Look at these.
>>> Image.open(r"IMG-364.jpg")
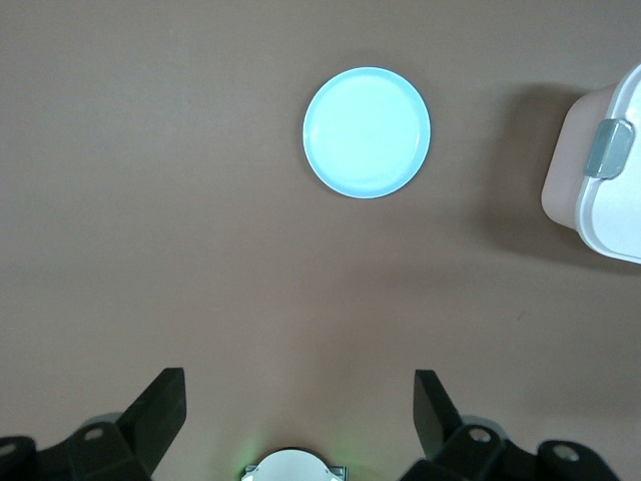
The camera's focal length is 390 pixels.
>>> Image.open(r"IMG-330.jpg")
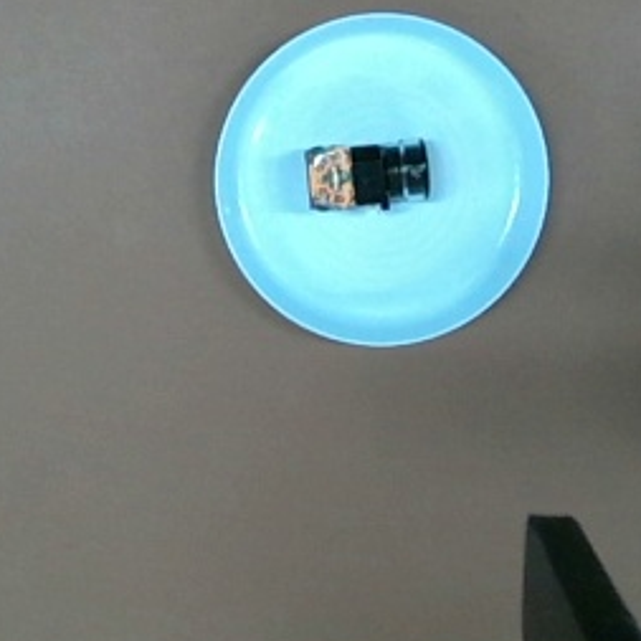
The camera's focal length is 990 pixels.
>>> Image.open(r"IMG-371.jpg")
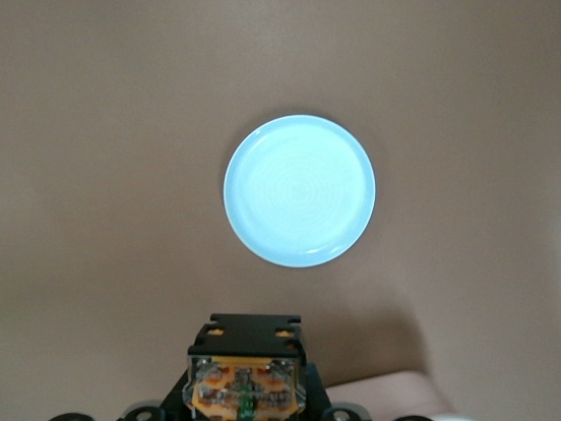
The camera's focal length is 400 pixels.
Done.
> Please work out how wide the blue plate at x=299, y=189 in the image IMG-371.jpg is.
Roughly 7.4 inches.
